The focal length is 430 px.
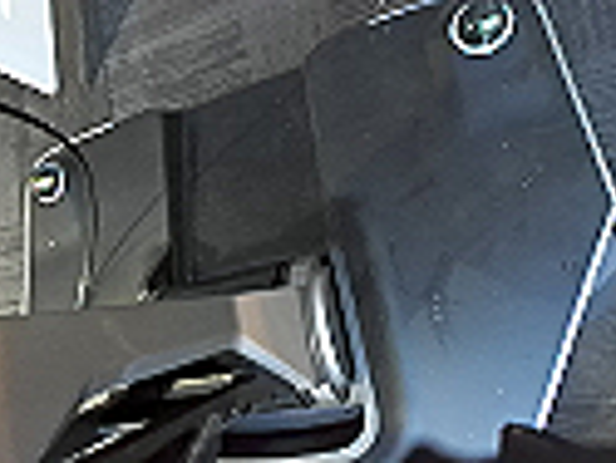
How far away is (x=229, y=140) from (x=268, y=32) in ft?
0.805

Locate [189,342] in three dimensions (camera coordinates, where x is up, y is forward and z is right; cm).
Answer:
(-5.2, 20.0, -5.6)

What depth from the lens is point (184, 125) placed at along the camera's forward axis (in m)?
0.558

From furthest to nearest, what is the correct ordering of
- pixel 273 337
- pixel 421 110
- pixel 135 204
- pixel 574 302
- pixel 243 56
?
pixel 243 56, pixel 135 204, pixel 421 110, pixel 574 302, pixel 273 337

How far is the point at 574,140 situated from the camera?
14.90 inches

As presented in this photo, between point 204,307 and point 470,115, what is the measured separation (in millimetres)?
315

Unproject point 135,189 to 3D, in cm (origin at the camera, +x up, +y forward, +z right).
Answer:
(5.1, 51.6, -21.2)

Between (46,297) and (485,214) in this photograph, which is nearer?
(485,214)

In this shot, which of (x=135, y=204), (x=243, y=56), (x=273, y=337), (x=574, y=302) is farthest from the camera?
(x=243, y=56)

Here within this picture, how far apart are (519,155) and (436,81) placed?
0.107m

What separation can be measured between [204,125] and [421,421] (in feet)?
1.385

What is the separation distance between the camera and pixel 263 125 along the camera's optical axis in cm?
52.4

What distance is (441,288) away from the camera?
38.5 cm

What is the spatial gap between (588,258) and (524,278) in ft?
0.162

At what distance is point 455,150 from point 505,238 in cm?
9.2

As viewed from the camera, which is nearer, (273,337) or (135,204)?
(273,337)

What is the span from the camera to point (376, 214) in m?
0.416

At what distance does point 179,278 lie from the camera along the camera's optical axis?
1.566 feet

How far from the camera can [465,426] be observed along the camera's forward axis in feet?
1.176

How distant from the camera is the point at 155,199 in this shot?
1.650 feet

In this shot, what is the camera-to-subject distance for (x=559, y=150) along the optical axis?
381 millimetres

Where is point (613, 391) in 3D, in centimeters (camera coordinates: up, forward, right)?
(-19.5, 53.8, 37.0)

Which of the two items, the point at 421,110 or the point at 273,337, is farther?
the point at 421,110
